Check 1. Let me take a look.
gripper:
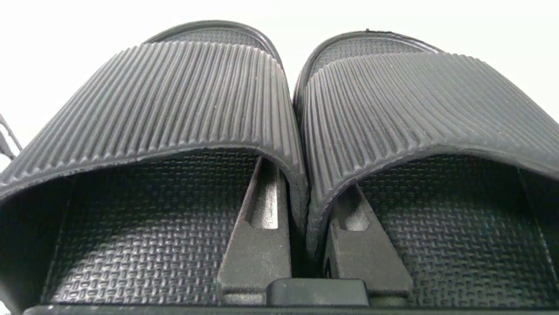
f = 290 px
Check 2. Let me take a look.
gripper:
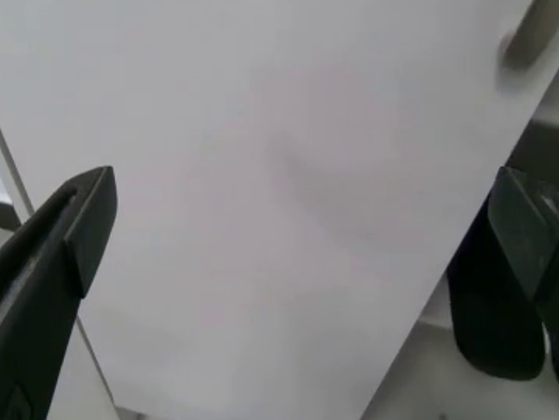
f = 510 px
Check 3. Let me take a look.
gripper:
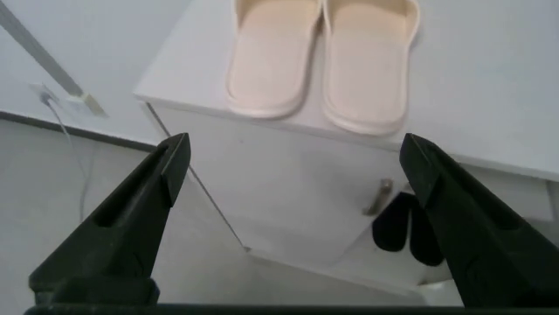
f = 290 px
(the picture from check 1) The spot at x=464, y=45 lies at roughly 34.5 centimetres from the camera.
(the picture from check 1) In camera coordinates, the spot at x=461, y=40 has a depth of 34.8 centimetres.
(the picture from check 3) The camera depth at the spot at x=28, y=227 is 98.2 centimetres.
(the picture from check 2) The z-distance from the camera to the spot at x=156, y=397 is 59.3 centimetres.
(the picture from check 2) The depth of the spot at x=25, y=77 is 30.0 centimetres.
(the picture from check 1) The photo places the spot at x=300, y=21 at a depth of 36.2 centimetres.
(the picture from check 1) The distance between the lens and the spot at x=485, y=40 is 34.4 centimetres.
